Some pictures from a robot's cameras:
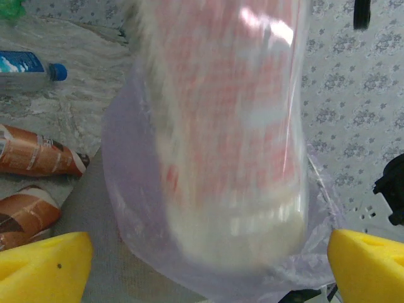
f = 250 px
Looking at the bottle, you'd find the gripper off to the right in this shot.
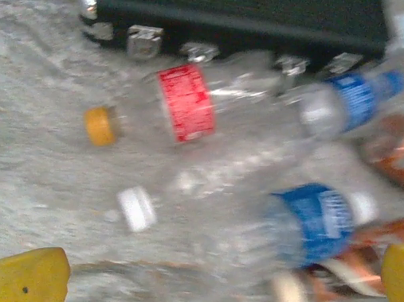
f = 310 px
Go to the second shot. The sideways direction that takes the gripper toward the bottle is right.
